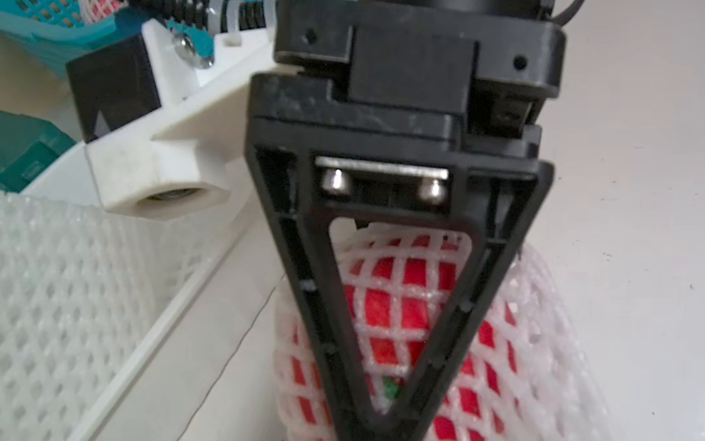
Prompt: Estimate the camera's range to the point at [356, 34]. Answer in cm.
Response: 9.0 centimeters.

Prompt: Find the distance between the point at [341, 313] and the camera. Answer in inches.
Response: 3.9 inches.

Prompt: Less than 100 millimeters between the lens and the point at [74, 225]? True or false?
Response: False.

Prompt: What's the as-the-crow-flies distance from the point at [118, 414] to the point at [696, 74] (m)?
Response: 0.398 meters.

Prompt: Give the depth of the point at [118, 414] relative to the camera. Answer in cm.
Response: 21.3 centimeters.

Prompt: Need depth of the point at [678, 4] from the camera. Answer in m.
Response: 0.337 meters.

